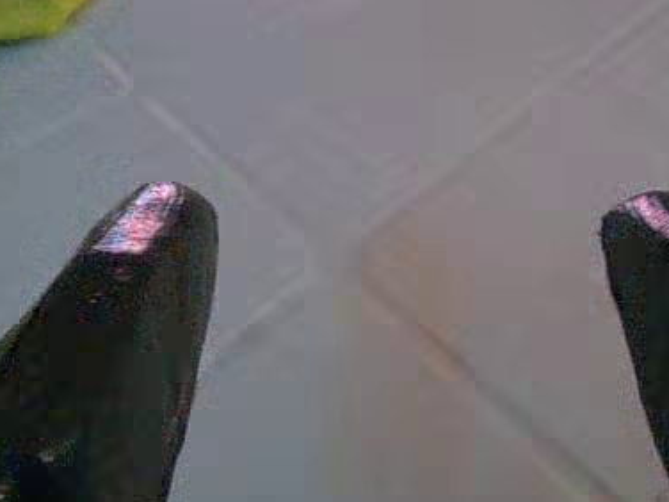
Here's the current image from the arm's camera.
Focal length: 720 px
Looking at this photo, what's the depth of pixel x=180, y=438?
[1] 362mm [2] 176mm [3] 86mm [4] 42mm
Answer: [3] 86mm
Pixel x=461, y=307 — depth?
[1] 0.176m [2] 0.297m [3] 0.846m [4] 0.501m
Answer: [1] 0.176m
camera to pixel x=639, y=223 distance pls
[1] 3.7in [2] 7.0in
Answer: [1] 3.7in
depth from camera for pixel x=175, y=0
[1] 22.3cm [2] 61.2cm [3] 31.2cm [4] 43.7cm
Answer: [3] 31.2cm
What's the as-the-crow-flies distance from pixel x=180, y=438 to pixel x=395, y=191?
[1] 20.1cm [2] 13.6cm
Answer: [2] 13.6cm
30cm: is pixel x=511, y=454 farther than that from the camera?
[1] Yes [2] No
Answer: [2] No
